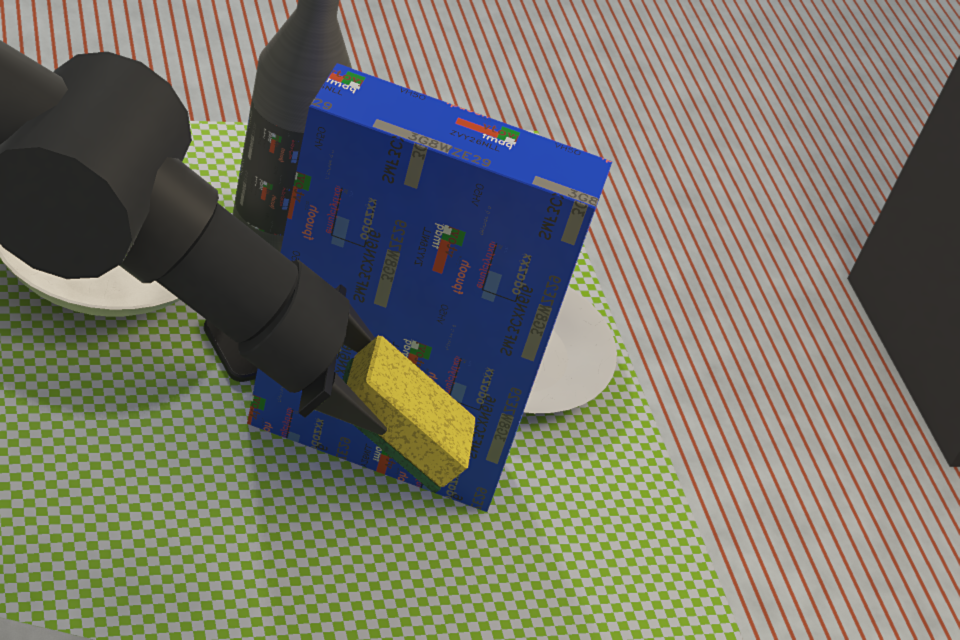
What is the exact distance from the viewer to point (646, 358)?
2562 mm

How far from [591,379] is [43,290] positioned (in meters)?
0.448

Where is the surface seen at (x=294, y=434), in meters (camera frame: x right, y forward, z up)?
(-0.143, 1.330, -0.088)

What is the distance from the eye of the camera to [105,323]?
4.531ft

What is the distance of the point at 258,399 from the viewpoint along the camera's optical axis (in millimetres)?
1317

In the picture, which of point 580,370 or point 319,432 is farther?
point 580,370

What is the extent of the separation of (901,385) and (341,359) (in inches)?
61.91

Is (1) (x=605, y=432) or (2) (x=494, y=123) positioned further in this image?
(1) (x=605, y=432)

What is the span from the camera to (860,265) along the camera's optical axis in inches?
108.79

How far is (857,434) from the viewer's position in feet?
8.353

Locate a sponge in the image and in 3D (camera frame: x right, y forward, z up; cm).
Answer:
(411, 414), at (-4.3, 108.1, -5.9)

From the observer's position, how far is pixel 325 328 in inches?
41.25

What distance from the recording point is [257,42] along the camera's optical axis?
2.910 metres

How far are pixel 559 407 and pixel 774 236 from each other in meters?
1.521

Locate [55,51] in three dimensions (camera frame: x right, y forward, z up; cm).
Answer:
(-68.0, 277.0, 43.0)

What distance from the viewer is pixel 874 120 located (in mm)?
3165

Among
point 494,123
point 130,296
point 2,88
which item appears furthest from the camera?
point 130,296

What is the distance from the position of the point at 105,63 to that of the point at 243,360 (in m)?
0.407
